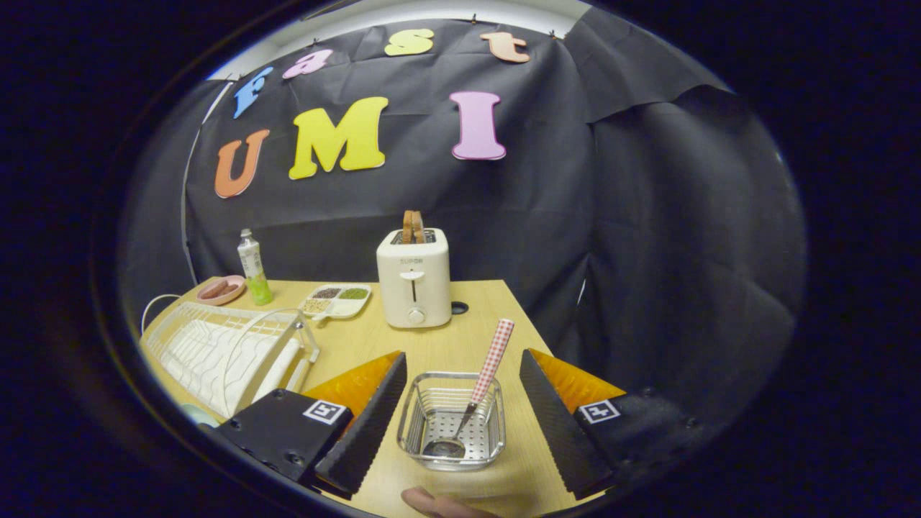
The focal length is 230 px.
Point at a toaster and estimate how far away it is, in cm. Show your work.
Position in the image: (414, 275)
Opposite edges: (378, 280), (448, 276)
Apparent span = √((448 − 378)² + (280 − 276)²) = 70 px
Real span ≈ 12.9 cm
Depth = focal length × real span / apparent span = 230 × 12.9 / 70 = 42.4 cm
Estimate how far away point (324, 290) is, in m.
0.535
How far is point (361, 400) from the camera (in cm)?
8.0
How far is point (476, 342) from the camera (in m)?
0.417
